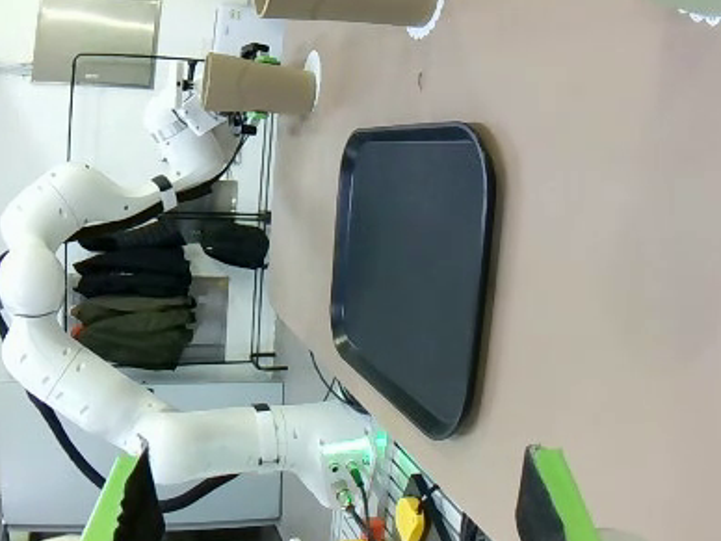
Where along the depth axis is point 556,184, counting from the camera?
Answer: Around 16.9 inches
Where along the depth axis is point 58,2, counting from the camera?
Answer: Around 149.8 inches
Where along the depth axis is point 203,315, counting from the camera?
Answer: Around 175.9 inches
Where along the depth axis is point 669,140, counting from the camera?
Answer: Around 13.1 inches
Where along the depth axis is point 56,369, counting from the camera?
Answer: Around 35.7 inches
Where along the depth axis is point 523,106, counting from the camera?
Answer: Around 18.3 inches
